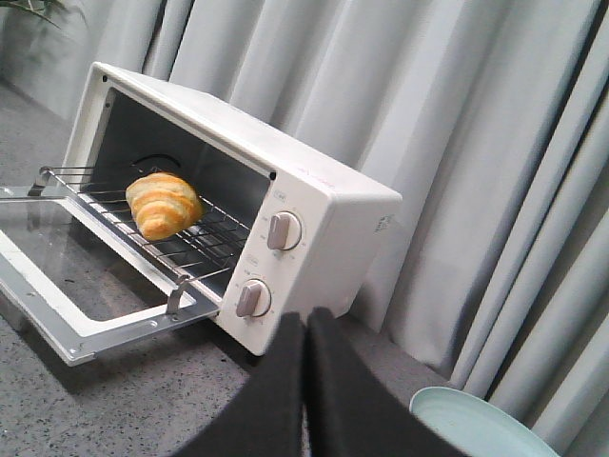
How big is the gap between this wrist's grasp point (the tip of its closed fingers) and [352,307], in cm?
59.6

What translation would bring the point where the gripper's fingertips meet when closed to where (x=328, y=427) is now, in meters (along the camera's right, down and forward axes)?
(0.002, -0.001, -0.048)

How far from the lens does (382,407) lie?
0.236 feet

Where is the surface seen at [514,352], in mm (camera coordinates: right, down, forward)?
(274, 178, 624)

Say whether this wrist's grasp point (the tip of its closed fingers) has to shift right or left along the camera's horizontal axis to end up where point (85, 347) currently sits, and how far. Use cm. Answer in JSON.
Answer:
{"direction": "left", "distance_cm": 17.3}

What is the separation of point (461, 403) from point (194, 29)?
2.242 feet

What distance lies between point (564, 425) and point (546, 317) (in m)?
0.132

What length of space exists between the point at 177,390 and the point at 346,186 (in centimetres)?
24.8

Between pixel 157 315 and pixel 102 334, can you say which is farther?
pixel 157 315

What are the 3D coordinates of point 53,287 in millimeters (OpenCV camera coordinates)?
(-224, 60, 414)

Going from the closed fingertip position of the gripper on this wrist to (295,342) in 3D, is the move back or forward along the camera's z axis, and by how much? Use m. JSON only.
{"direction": "back", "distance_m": 0.023}

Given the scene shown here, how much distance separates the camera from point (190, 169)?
2.355ft

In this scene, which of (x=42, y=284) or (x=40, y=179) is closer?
(x=42, y=284)

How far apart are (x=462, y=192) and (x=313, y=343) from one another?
0.591 metres

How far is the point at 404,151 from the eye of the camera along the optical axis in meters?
0.652

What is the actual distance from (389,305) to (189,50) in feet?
1.734

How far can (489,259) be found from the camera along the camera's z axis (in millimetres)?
624

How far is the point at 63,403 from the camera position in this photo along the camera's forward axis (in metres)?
0.348

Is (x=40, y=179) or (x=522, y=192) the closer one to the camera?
(x=40, y=179)

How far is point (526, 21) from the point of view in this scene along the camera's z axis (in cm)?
59.9

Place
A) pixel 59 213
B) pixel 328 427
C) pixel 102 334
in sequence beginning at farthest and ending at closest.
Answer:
pixel 59 213 → pixel 102 334 → pixel 328 427

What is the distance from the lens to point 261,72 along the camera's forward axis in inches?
29.04

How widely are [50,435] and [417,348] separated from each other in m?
0.496

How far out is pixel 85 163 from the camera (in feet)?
1.906

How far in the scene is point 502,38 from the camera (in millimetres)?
619

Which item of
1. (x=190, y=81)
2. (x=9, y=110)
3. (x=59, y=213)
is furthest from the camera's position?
(x=9, y=110)

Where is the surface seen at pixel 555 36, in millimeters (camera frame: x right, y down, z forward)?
(302, -223, 576)
